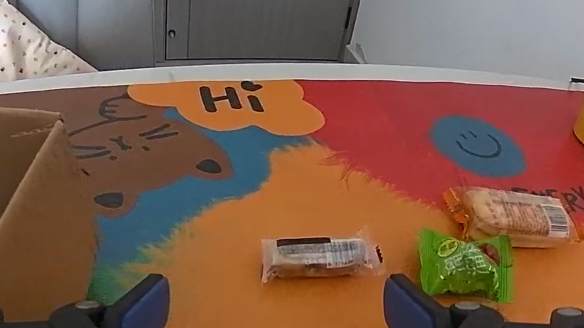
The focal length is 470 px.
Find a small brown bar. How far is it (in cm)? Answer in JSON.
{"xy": [318, 259], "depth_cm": 24.7}
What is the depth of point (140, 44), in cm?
78.9
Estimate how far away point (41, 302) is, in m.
0.151
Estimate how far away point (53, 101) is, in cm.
35.9
